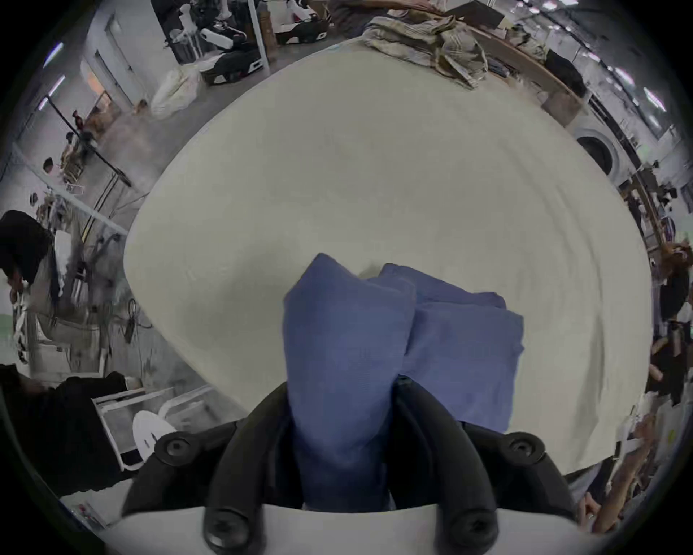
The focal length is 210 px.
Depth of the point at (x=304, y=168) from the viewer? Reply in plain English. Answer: The distance from the camera to the point at (x=304, y=168) is 20.8 centimeters.
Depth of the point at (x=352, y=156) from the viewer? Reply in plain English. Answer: The distance from the camera to the point at (x=352, y=156) is 21.1 centimeters.
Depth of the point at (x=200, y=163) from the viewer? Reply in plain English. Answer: The distance from the camera to the point at (x=200, y=163) is 20.8 centimeters.
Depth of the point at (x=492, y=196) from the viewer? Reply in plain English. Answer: The distance from the camera to the point at (x=492, y=196) is 20.6 centimeters.
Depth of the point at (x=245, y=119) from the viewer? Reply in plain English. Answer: The distance from the camera to the point at (x=245, y=119) is 21.5 centimeters.
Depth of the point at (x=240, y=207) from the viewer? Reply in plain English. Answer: The distance from the camera to the point at (x=240, y=207) is 20.6 centimeters.
